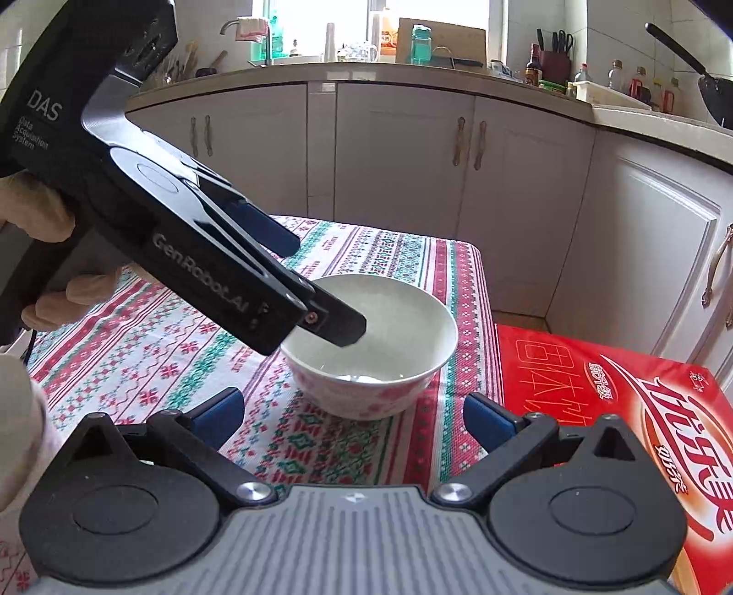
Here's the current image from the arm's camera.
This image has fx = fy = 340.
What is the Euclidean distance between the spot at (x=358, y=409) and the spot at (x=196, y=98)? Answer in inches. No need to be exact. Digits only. 45
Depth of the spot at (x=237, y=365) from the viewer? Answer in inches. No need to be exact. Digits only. 9
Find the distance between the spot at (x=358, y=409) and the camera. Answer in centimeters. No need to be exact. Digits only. 18
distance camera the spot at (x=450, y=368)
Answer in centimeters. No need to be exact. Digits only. 25
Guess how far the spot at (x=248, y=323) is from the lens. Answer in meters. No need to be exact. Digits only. 0.09
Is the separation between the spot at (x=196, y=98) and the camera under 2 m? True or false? true
